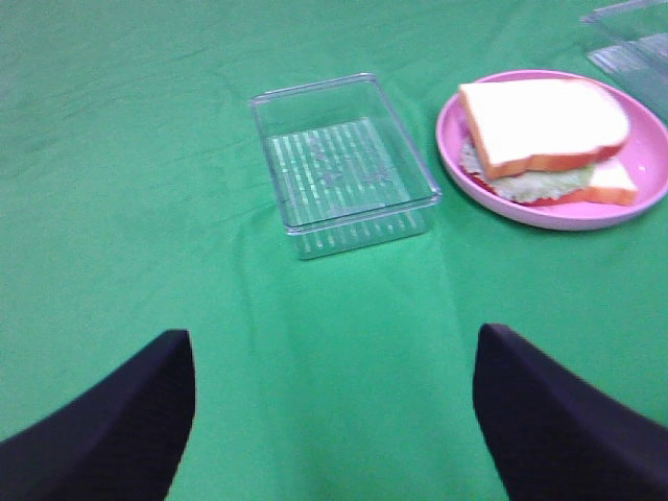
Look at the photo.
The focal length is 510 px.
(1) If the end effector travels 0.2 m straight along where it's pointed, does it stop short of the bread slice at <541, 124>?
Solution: Yes
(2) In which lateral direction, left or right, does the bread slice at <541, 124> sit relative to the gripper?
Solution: I'm going with right.
